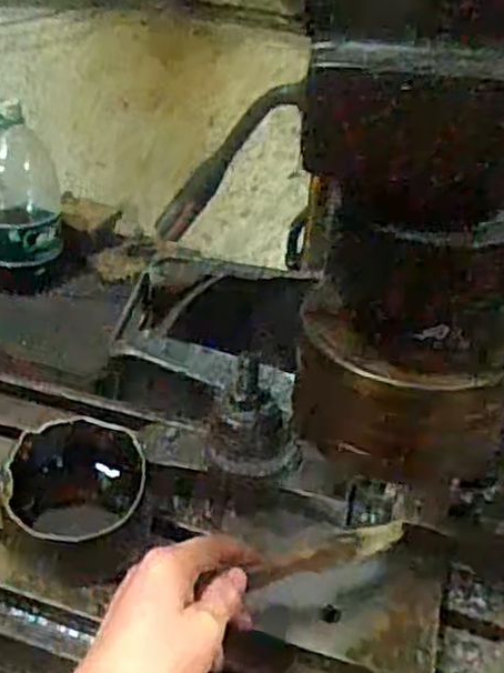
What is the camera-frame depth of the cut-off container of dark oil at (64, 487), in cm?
59.4
